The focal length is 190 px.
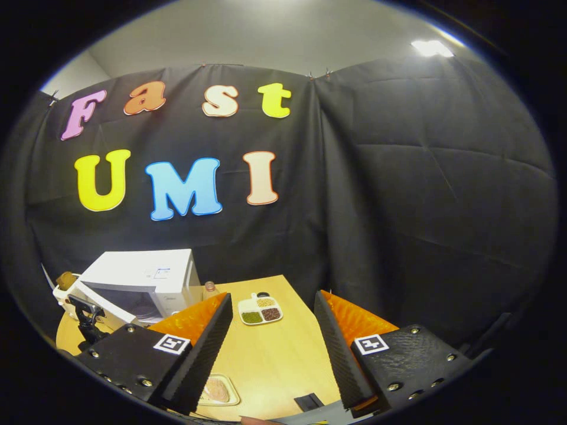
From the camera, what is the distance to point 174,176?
0.73 metres

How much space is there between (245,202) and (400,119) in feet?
2.71

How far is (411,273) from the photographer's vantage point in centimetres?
58.6

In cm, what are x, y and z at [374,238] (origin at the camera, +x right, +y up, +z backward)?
(40.7, -12.8, -77.4)

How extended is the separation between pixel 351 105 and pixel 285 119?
0.38m

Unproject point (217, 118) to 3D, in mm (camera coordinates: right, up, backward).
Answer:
(-316, 525, -786)

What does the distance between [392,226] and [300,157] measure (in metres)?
0.62

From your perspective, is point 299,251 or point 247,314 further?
point 299,251

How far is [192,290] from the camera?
0.51 meters

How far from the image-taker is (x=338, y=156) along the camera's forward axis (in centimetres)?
92.3

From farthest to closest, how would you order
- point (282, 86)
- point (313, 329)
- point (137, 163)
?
point (282, 86), point (137, 163), point (313, 329)

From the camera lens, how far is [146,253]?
0.56 m

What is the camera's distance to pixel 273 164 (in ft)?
3.10

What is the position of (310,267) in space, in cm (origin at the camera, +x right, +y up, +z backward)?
(15.8, -35.3, -102.2)

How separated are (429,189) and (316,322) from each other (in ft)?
2.19

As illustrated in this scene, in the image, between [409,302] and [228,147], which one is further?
[228,147]

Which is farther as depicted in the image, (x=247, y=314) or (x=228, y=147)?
(x=228, y=147)

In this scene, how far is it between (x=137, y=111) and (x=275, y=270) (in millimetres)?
1167

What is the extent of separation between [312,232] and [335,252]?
185 mm

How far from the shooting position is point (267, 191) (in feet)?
3.06

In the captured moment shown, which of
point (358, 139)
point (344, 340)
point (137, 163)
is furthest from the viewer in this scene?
point (358, 139)

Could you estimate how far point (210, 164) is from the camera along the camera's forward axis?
2.626 ft

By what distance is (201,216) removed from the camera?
802mm
